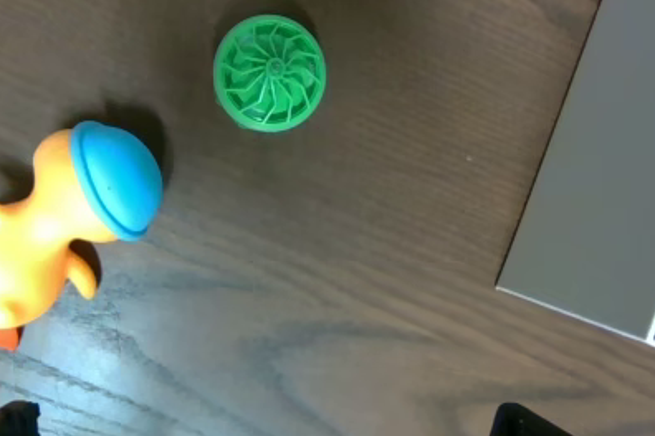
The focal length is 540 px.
If arms enter from the left and right edges of the photo and the nearer arm always does the grasp, should the left arm take the blue cap located at (119, 180)?
yes
Taking x to grow rightward, would the offset dx = x_centre - x_object for the blue cap located at (119, 180) be positive or negative?
positive
